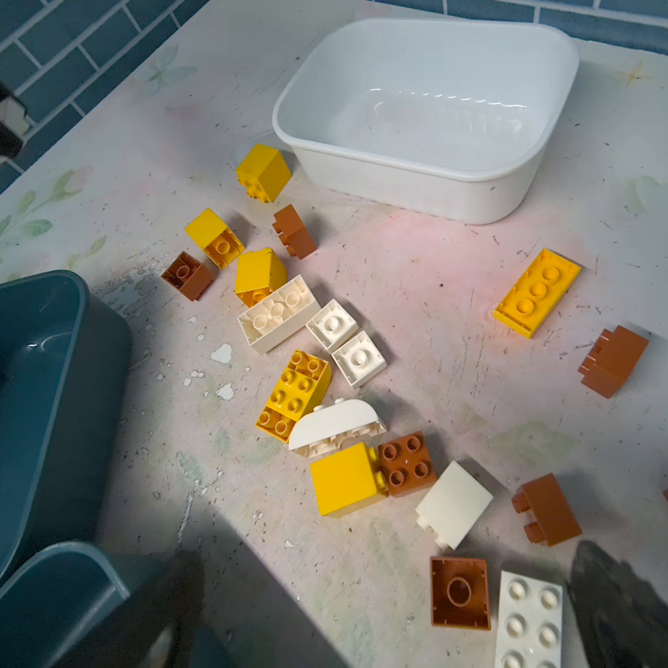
Operator: To separate the heart at [658, 196] from the gripper, is it good advice to move the heart at [658, 196] toward the camera image's right?
Robot: yes
Operator: To tow the heart at [658, 196] toward the nearer side edge of the picture, do you pull it left?
Robot: no
